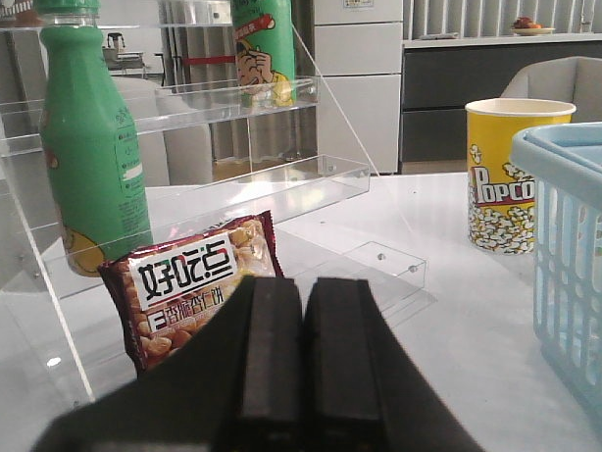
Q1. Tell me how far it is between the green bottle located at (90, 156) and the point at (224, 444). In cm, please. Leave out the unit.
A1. 31.7

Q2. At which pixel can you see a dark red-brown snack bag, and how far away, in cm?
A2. (192, 284), 36.2 cm

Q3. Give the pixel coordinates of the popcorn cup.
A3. (511, 176)

